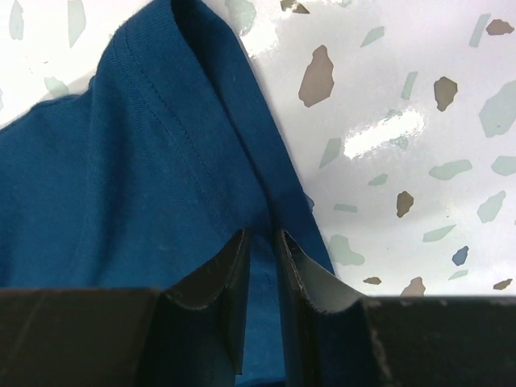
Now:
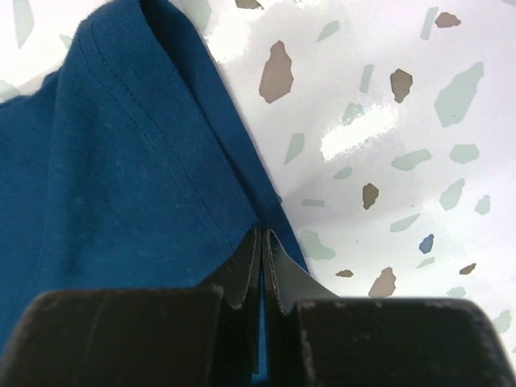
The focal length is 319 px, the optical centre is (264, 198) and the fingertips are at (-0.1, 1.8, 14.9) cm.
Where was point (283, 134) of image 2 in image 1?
[319, 138]
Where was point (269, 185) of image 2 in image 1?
[299, 187]
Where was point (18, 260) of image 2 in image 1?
[56, 248]
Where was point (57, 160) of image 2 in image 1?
[95, 153]
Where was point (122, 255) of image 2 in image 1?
[147, 245]
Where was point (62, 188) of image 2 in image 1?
[100, 180]
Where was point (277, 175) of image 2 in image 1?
[310, 178]
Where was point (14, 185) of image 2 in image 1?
[59, 177]
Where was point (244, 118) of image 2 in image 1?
[280, 122]
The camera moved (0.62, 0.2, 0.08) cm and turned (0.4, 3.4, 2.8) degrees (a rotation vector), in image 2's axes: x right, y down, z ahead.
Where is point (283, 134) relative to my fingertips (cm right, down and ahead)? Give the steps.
Match in image 1: (319, 138)
Lens distortion: small
Without the rotation = (319, 138) rotated by (-0.4, -3.4, -2.8) degrees = (297, 139)
Parallax in x = 297 - 283 = 14 px
Pixels from centre = 297 - 264 = 33 px
Depth = (focal length × move right - pixels from centre × move ahead) / parallax = (319 × 0.62 - 33 × 0.08) / 14 = (197.78 - 2.64) / 14 = 195.14 / 14 = 13.9 cm
Right of the camera = (x - centre x) × depth / focal length = (283 - 264) × 13.9 / 319 = 0.8 cm
Down from the camera = (y - centre y) × depth / focal length = (134 - 198) × 13.9 / 319 = -2.8 cm
From the fingertips = (right, down, depth) - fingertips = (0.8, -2.8, 13.9) - (-0.1, 1.8, 14.9) = (0.9, -4.6, -1.0) cm
If I closed now, would that point be between the fingertips? no
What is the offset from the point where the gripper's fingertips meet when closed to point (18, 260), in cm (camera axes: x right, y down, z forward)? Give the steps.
Match in image 1: (56, 248)
Lens distortion: small
Without the rotation = (56, 248) rotated by (-0.4, -3.4, -2.8) degrees = (31, 263)
Parallax in x = 31 - 18 = 13 px
Pixels from centre = 31 - 264 = -233 px
Depth = (focal length × move right - pixels from centre × move ahead) / parallax = (319 × 0.62 - (-233) × 0.08) / 13 = (197.78 - (-18.64)) / 13 = 216.42 / 13 = 16.6 cm
Right of the camera ≈ -13.0 cm
Down from the camera ≈ 3.3 cm
From the fingertips = (right, down, depth) - fingertips = (-13.0, 3.3, 16.6) - (-0.1, 1.8, 14.9) = (-12.9, 1.5, 1.7) cm
If I closed now, would that point be between the fingertips? no
